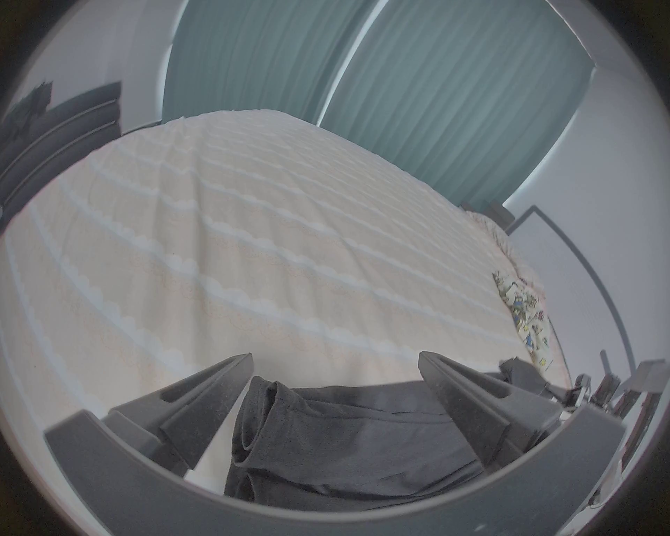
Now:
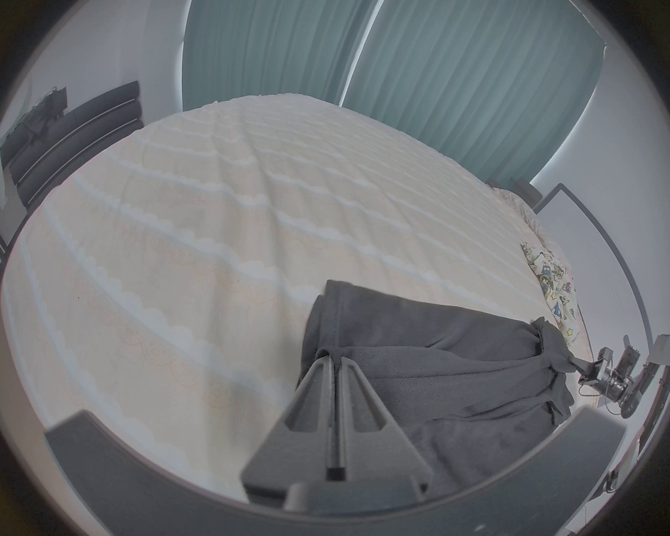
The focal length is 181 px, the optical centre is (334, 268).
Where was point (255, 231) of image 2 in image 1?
[180, 308]
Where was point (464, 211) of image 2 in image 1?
[434, 248]
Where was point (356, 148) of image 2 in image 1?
[321, 179]
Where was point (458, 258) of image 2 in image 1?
[421, 312]
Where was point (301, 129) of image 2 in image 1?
[263, 155]
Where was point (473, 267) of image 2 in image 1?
[437, 320]
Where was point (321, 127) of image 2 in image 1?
[288, 152]
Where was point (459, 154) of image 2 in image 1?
[433, 178]
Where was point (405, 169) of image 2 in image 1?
[373, 201]
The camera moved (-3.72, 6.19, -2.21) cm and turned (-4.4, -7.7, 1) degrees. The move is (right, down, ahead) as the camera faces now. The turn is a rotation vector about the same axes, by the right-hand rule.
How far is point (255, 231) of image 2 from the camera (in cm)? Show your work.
In image 1: (180, 308)
Lens distortion: too large to triangulate
Depth ≈ 16.6 cm
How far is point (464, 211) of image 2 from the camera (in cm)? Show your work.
In image 1: (434, 248)
Lens distortion: too large to triangulate
Depth ≈ 40.2 cm
